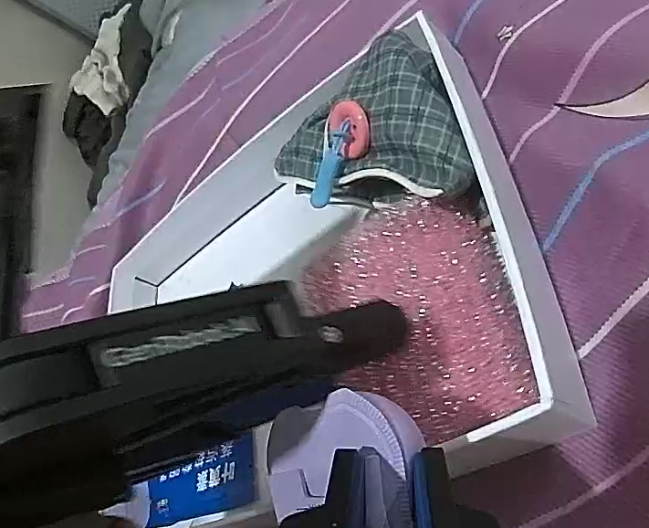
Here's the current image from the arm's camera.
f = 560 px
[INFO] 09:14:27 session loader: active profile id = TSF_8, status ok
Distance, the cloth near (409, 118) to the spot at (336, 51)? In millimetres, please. 127 millimeters
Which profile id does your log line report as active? The active profile id is TSF_8.
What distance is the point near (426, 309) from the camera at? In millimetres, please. 193 millimeters
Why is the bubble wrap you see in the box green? The bubble wrap isn't green; it's pink.
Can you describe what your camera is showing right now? A white open box sits on a purple patterned bedsheet, holding a green plaid cloth item and some pink bubble wrap. A black gripper reaches in from the lower left, with a lilac object and a blue packet with white lettering near the bottom. Some dark and light fabric is piled in the background.
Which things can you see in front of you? White box, plaid cloth item, bubble wrap, lilac object, blue packet, purple bedsheet, black gripper
